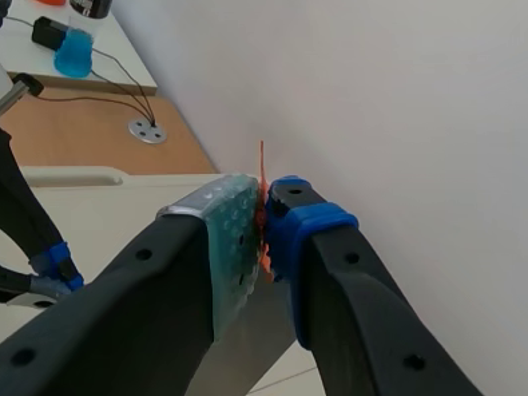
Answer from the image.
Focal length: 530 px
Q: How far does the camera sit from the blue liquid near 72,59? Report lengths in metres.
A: 1.009 m
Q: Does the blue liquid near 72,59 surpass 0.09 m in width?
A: No
